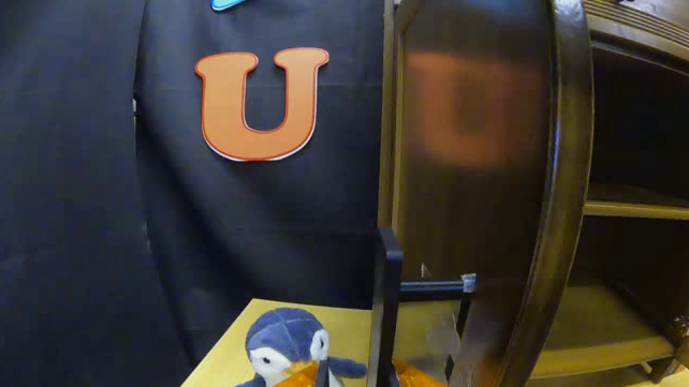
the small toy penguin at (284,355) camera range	32.0 cm
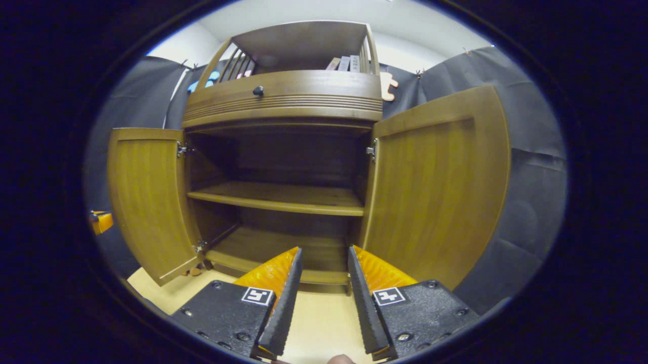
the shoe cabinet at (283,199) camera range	40.4 cm
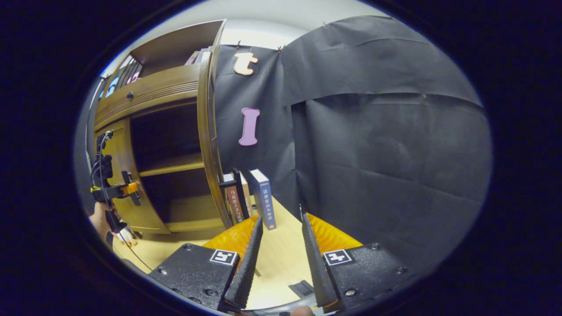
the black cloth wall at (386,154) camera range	48.4 cm
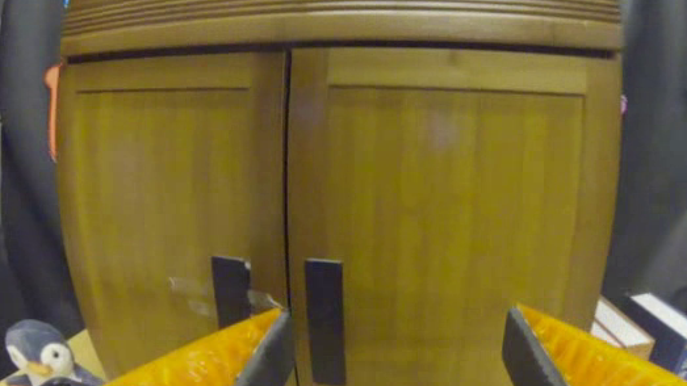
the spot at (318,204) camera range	33.2 cm
